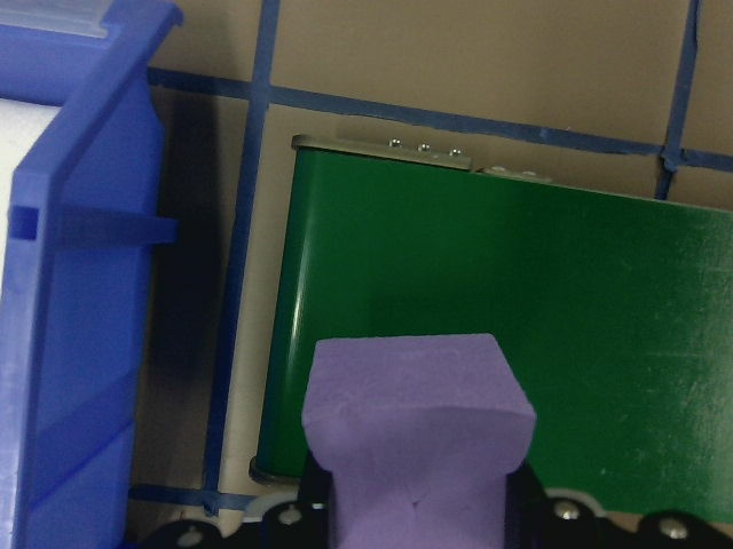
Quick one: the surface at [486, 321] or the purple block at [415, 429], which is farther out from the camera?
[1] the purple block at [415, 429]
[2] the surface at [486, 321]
[2]

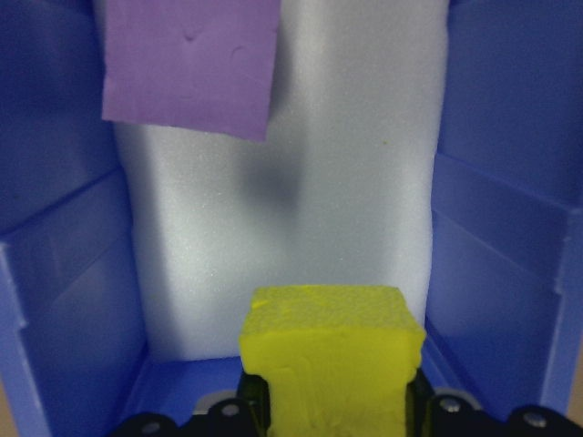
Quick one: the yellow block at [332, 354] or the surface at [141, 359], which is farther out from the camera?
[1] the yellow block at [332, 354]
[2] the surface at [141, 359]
[2]

